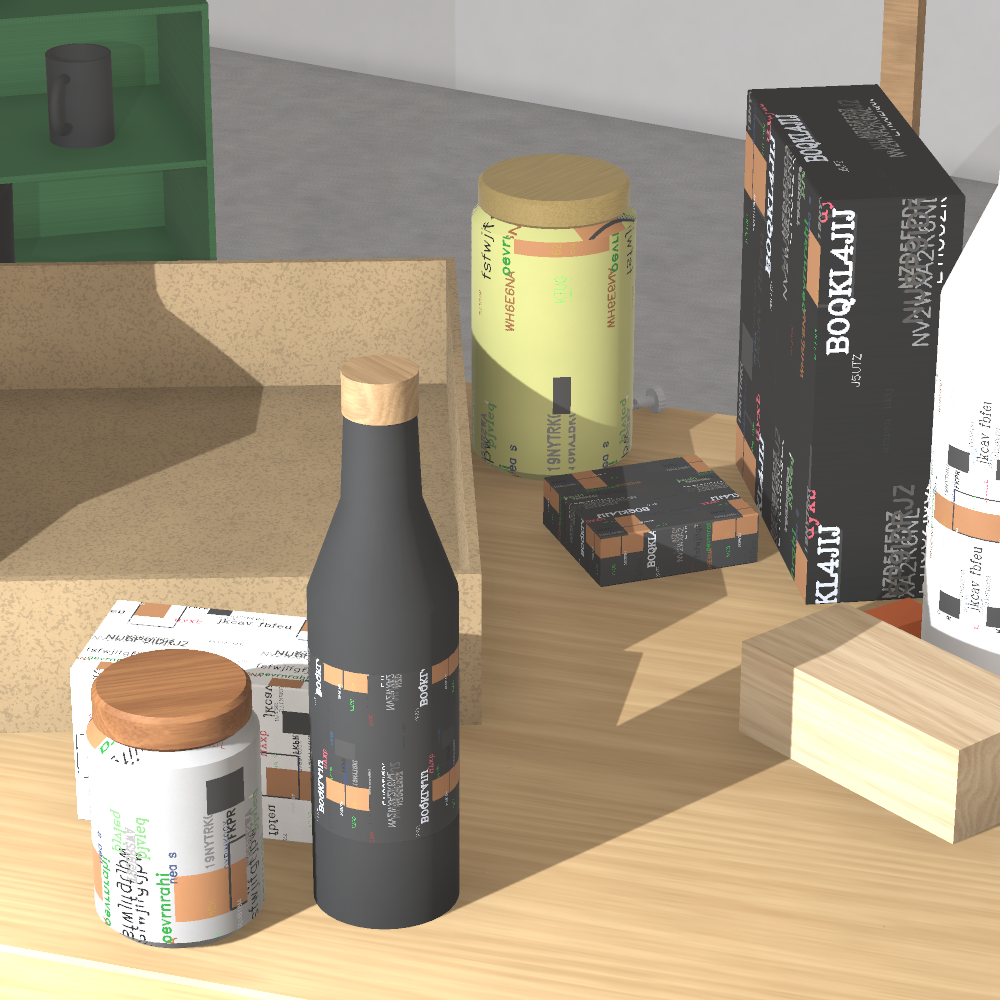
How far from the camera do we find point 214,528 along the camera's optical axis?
1.744 meters

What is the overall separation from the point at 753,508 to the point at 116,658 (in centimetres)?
43.4

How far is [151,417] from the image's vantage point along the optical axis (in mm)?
1874

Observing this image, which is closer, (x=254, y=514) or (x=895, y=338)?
(x=895, y=338)

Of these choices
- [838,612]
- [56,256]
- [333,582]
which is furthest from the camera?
[56,256]

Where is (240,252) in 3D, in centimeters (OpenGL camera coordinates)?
(-35.8, 34.1, -480.2)

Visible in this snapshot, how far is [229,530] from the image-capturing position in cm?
174.2

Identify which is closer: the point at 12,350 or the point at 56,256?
the point at 12,350

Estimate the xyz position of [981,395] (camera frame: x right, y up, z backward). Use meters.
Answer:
(0.210, 0.046, -1.516)

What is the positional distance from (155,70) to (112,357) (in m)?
1.971

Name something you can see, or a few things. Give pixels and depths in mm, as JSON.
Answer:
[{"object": "box", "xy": [650, 520], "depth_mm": 1697}, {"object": "bottle", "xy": [383, 672], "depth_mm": 1353}]

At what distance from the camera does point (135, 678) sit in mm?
1373

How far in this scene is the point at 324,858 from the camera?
55.18 inches

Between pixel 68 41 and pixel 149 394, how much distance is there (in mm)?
1956

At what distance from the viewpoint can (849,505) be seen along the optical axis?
1.653m

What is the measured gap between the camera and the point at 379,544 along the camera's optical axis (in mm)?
1342

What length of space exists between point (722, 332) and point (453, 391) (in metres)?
2.783

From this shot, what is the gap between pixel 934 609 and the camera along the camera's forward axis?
5.170 ft
